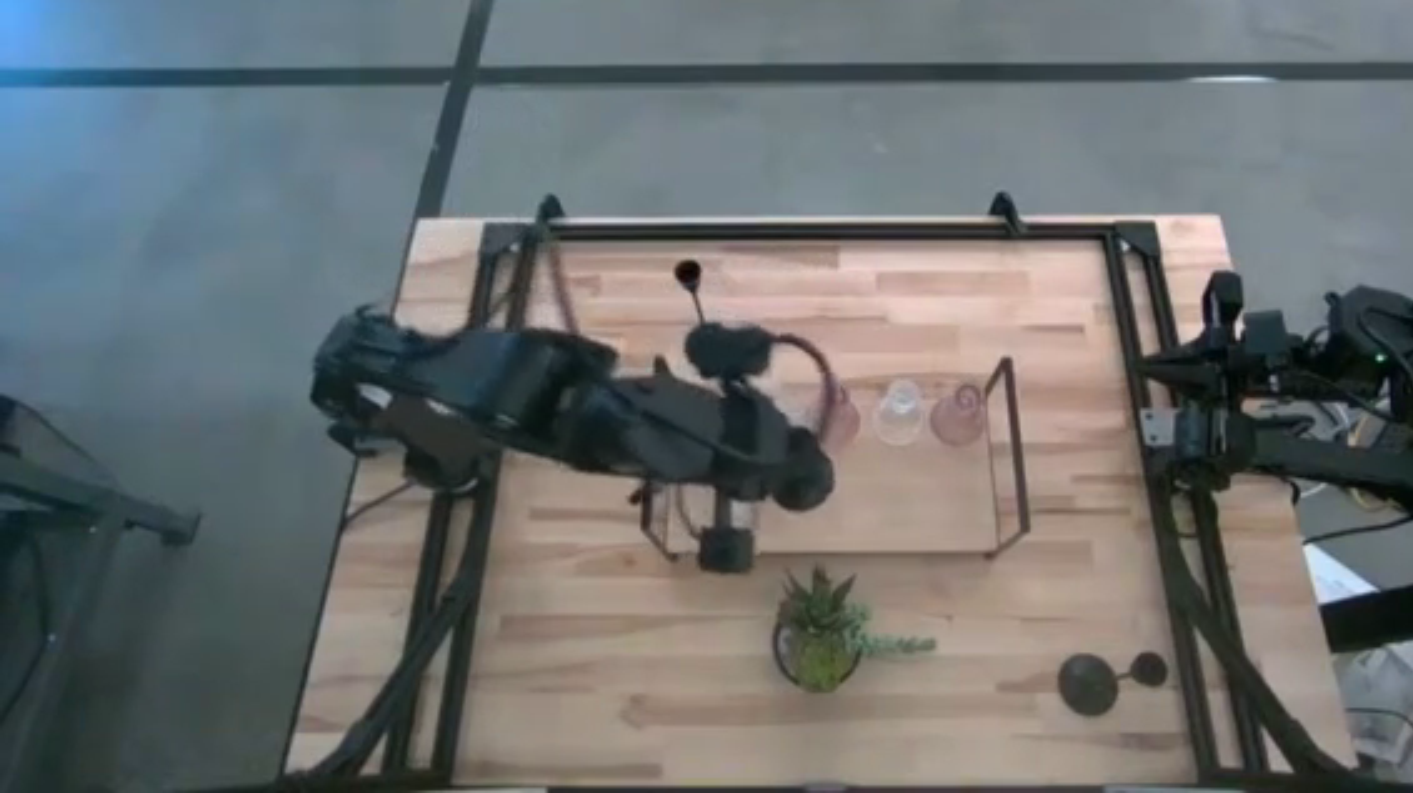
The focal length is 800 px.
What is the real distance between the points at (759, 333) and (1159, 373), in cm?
40.9
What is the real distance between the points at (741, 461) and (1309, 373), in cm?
53.4
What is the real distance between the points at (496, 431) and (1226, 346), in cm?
64.3
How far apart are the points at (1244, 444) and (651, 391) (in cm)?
53.1
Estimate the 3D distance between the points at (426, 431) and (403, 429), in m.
0.05
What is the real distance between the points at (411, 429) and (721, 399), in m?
0.41
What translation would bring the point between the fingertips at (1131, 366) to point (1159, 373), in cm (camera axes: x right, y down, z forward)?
1.9, 0.7, -1.9
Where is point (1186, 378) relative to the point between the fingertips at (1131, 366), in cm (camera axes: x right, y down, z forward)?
3.9, 1.1, -3.1
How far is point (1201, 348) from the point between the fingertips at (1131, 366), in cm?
6.4
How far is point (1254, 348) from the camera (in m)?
0.69
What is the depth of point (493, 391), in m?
0.50
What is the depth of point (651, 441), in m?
0.47
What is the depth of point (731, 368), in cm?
60.2
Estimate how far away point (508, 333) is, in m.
0.52
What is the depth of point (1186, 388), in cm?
77.1
